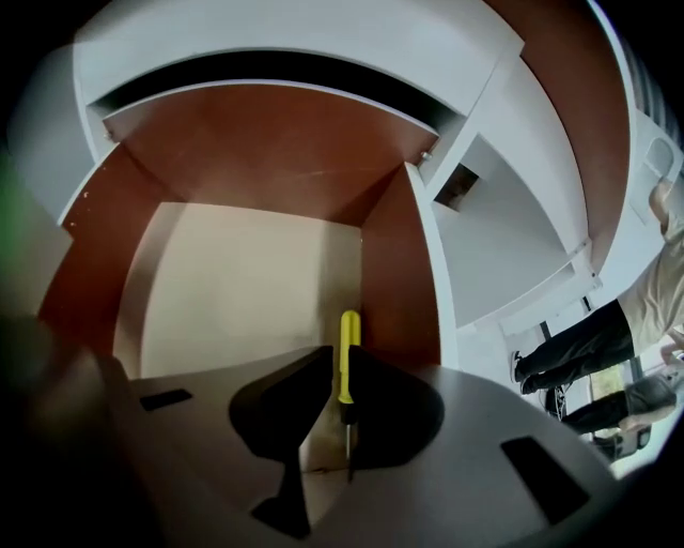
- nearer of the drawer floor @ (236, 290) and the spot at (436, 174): the spot at (436, 174)
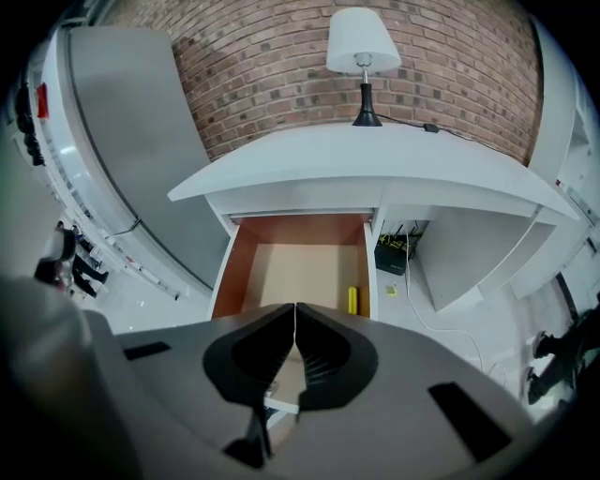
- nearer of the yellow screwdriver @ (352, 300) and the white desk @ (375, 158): the white desk
